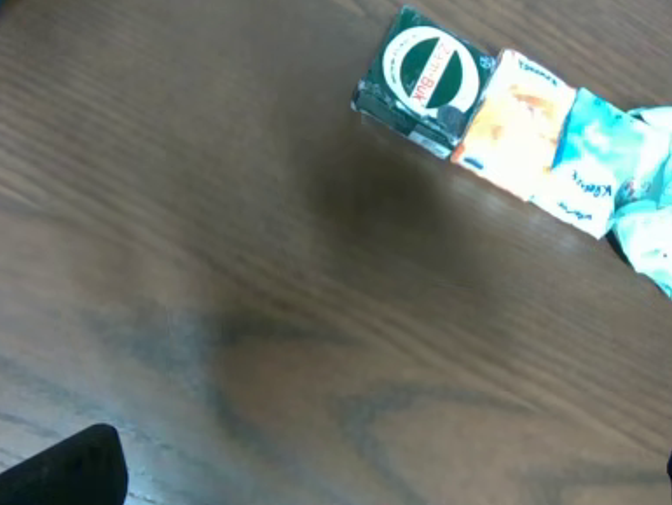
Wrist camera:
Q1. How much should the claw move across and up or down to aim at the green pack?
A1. Right by 1.3 centimetres / up by 1.9 centimetres.

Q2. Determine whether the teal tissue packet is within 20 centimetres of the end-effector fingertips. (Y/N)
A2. N.

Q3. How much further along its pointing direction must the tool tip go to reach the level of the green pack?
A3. Around 24.2 centimetres.

